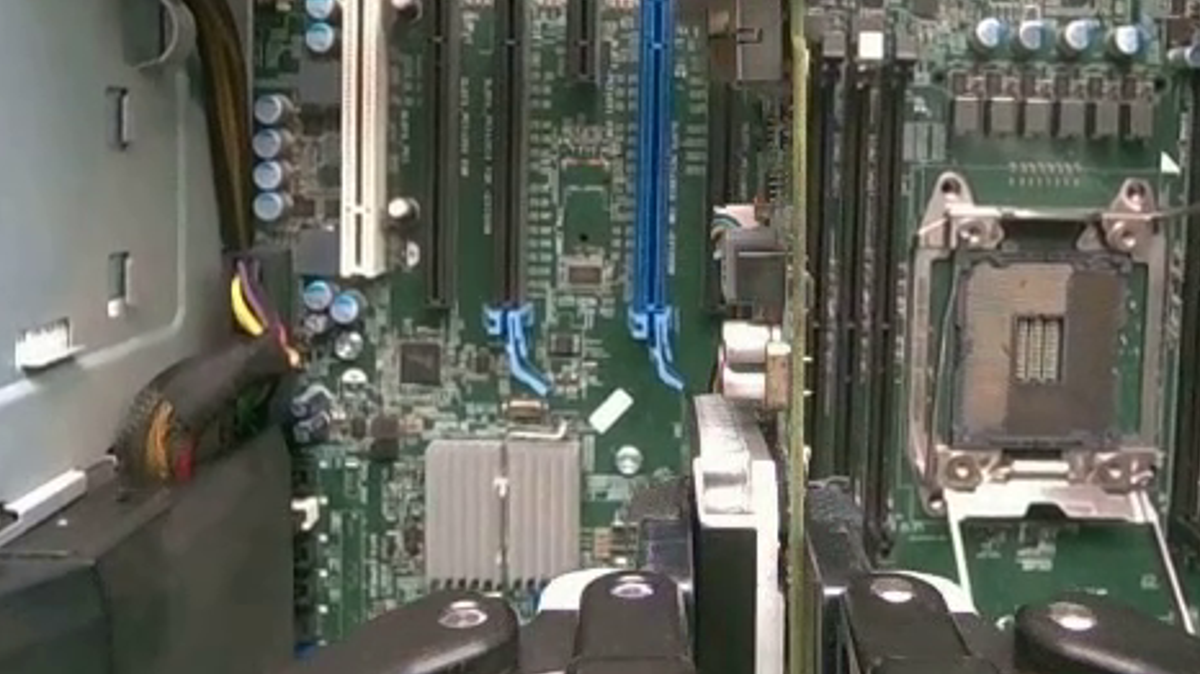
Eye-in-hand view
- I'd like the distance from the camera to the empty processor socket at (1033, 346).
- 30 centimeters.
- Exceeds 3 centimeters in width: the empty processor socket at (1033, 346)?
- Yes.
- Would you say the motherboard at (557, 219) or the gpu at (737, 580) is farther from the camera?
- The motherboard.
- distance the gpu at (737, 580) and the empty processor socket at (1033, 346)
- 19 centimeters.
